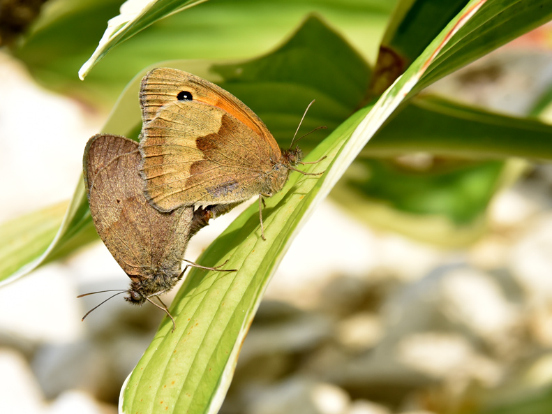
From where the picture was taken, the brown butterfly seen at (x=137, y=220) is about 12.8 cm away.
